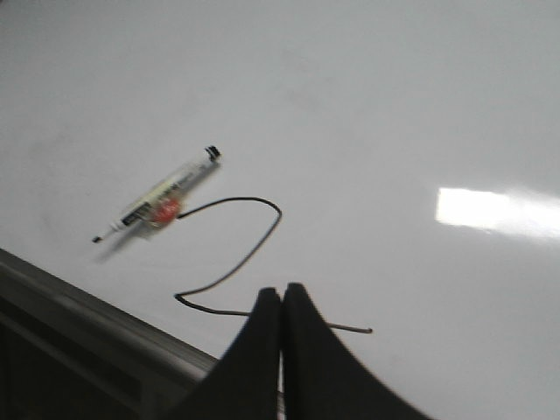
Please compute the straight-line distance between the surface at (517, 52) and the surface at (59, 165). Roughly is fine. 0.49 metres
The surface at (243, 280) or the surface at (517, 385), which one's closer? the surface at (517, 385)
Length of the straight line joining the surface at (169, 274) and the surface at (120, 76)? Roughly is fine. 0.31 metres
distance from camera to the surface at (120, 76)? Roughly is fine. 0.56 metres
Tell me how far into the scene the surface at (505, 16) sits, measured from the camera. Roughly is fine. 0.40 metres
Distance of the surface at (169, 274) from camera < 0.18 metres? no
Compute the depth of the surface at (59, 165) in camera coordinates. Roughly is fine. 0.51 metres
